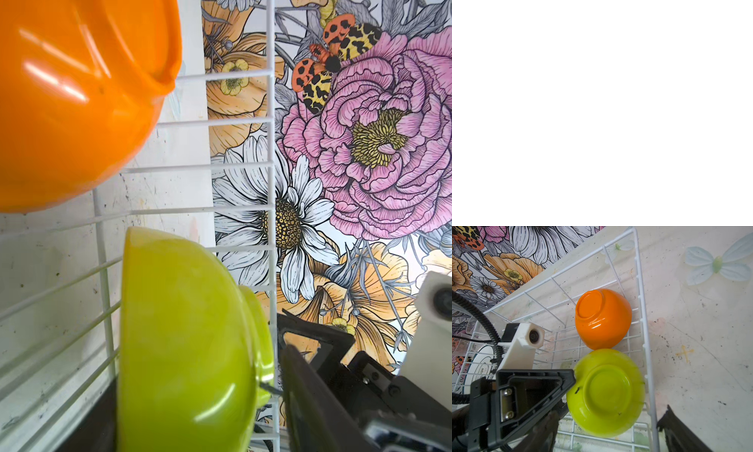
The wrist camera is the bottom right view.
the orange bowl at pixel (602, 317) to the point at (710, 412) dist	194 mm
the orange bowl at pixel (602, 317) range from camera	204 mm
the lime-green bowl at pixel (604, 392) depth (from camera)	132 mm
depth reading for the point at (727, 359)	164 mm
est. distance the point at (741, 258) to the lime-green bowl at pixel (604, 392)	287 mm
